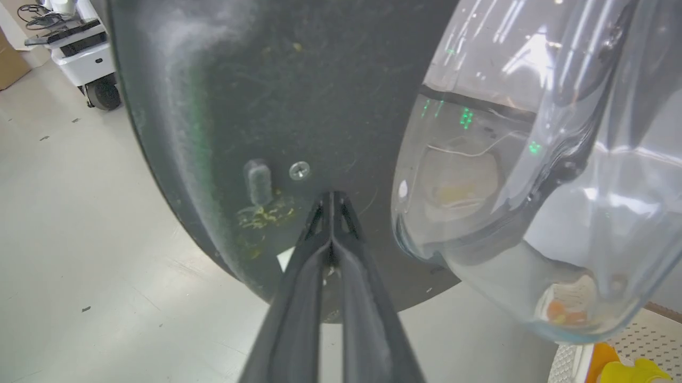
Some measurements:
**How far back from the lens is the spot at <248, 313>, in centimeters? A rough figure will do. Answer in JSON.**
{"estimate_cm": 61}

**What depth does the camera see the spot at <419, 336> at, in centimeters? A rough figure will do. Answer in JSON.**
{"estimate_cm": 51}

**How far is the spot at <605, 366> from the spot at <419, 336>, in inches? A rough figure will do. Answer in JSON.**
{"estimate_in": 11}

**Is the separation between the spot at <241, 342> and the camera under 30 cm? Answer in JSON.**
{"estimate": false}

